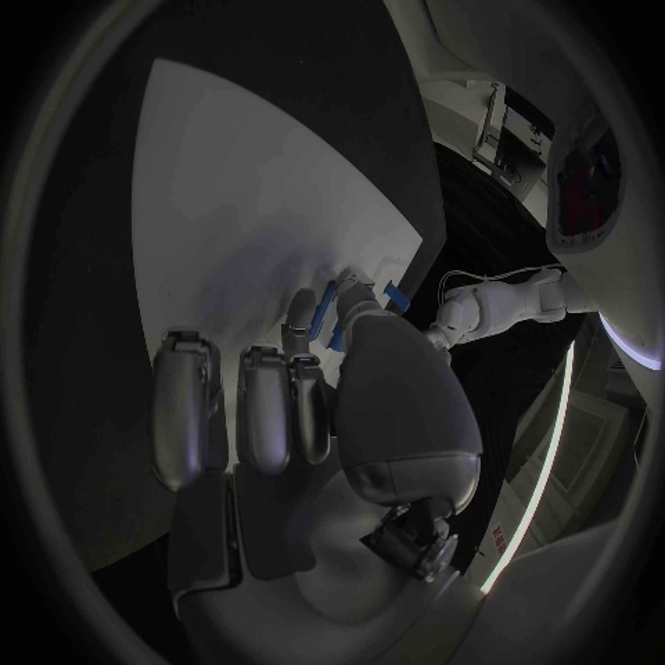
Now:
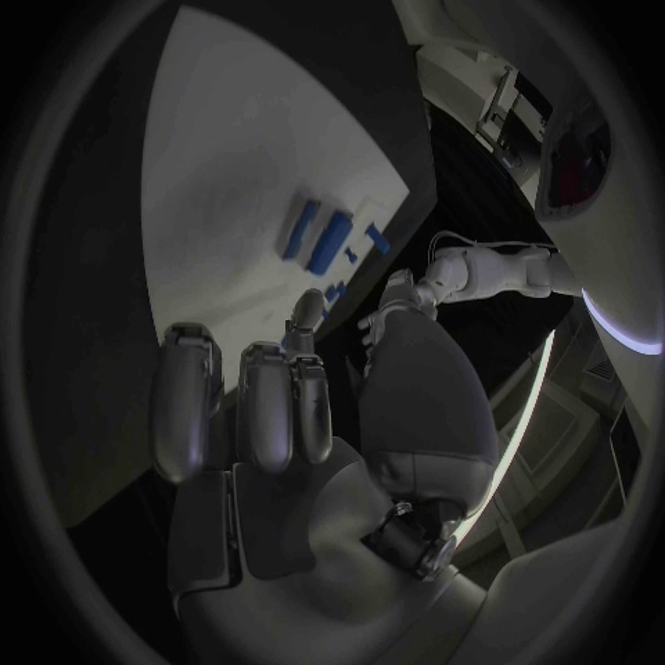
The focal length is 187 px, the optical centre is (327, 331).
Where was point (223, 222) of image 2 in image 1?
[239, 311]
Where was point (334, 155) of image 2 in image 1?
[351, 223]
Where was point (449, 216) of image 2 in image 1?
[458, 250]
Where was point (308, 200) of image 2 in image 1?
[327, 273]
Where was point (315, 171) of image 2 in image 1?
[333, 242]
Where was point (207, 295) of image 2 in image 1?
[225, 383]
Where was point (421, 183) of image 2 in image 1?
[433, 228]
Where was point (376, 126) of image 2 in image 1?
[390, 184]
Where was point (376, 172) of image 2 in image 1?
[391, 230]
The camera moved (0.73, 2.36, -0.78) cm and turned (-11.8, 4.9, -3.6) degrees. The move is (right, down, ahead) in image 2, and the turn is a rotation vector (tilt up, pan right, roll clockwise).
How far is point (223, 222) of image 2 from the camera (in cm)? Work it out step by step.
Match in image 1: (239, 311)
Lens distortion: too large to triangulate
Estimated depth ~ 10.6 cm
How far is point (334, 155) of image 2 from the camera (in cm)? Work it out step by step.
Match in image 1: (351, 223)
Lens distortion: too large to triangulate
Estimated depth ~ 13.6 cm
